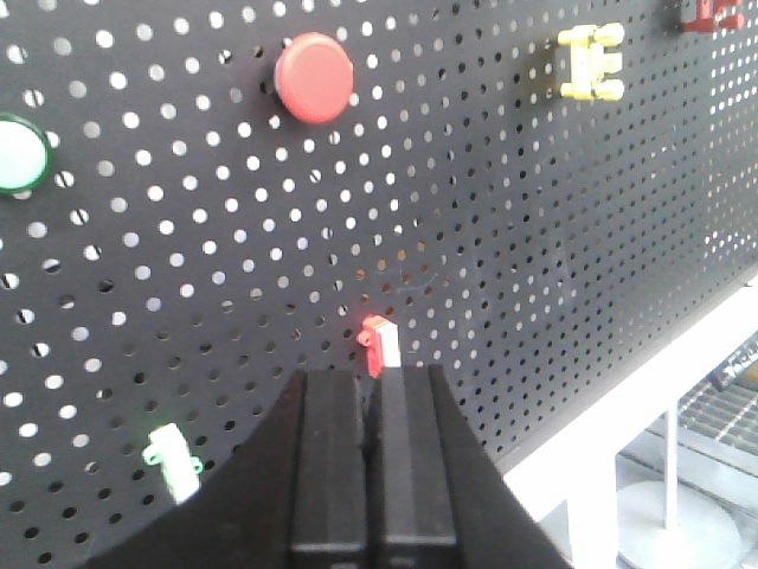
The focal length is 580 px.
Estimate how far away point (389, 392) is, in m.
0.101
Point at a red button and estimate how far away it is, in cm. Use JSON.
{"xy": [313, 76], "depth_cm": 25.8}
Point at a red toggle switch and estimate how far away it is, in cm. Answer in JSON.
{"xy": [379, 343], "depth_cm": 32.9}
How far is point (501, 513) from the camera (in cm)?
7.4
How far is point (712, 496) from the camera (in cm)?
133.4
